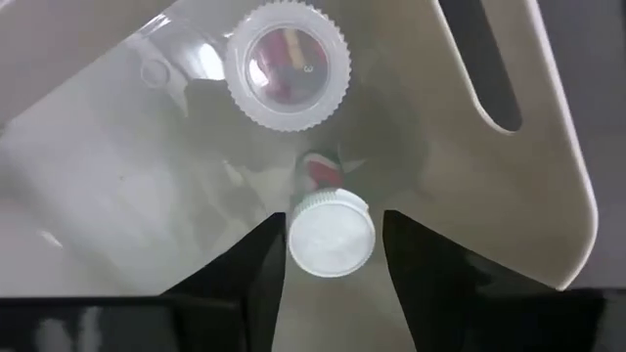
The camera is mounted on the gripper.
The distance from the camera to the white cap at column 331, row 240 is 9 cm.
